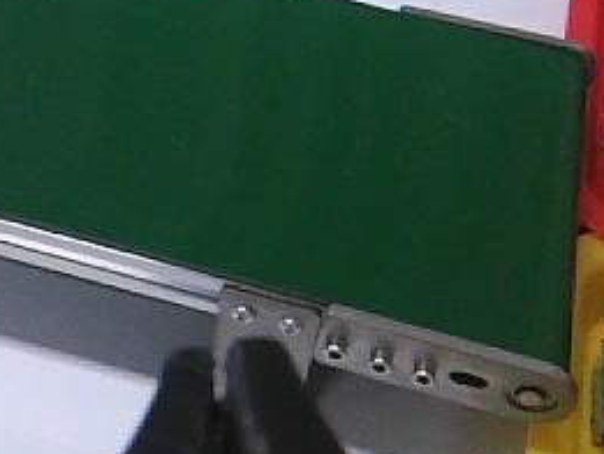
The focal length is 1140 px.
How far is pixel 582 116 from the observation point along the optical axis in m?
0.435

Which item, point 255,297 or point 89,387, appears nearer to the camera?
point 255,297

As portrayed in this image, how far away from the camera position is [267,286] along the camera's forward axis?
36.6 cm

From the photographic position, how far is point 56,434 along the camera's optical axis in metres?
0.401

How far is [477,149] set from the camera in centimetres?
41.4

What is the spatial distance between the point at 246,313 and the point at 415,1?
0.255m

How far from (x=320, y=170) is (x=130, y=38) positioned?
9.3 centimetres

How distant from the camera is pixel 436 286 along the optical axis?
374 millimetres

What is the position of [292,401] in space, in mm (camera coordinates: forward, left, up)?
(100, 1, -15)

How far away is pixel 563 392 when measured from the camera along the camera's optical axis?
1.191 ft

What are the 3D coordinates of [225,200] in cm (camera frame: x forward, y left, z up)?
(38.5, 2.6, 0.9)

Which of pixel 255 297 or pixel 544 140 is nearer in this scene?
pixel 255 297

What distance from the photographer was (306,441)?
93 mm

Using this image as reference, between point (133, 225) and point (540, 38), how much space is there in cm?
18.7

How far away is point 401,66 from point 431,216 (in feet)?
0.240

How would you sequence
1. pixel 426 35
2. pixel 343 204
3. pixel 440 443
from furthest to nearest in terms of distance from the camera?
pixel 426 35 > pixel 440 443 > pixel 343 204

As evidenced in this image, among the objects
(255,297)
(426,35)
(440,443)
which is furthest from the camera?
(426,35)

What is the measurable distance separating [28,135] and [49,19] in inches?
2.39

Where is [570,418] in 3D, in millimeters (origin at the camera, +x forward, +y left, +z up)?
(399, -89, -63)

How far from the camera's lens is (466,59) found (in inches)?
17.45

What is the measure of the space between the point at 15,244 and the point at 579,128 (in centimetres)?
21.0

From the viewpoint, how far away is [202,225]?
37.7cm

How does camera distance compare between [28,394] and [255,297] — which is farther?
[28,394]
